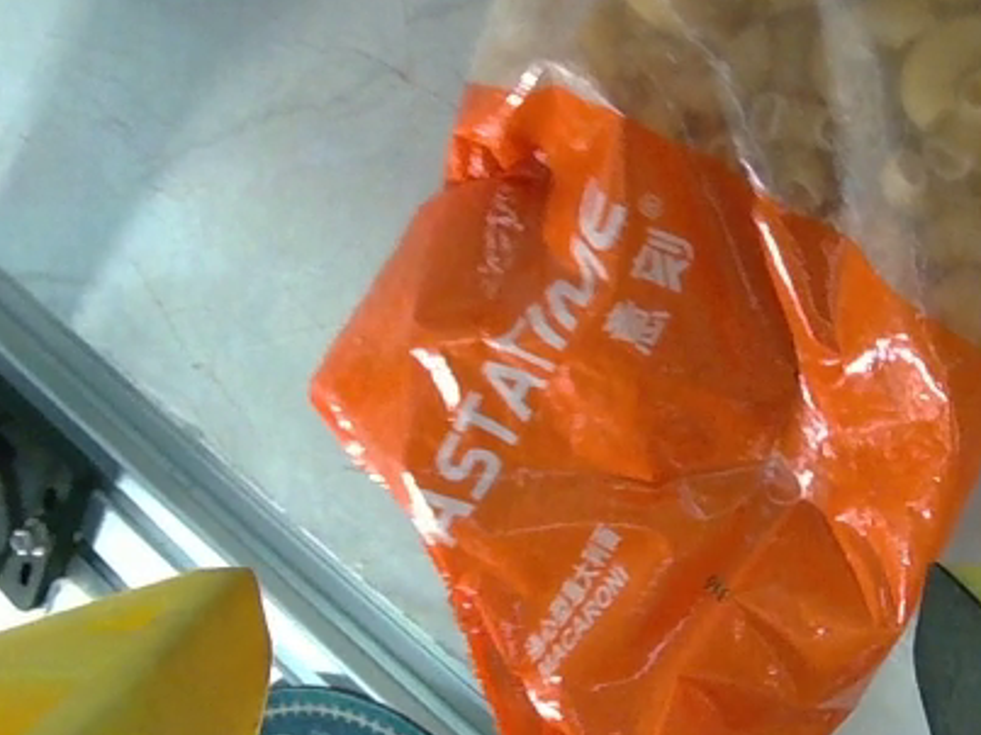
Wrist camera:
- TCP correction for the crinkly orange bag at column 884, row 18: Right: 5cm; up: 3cm.
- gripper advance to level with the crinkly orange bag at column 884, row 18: 11cm.
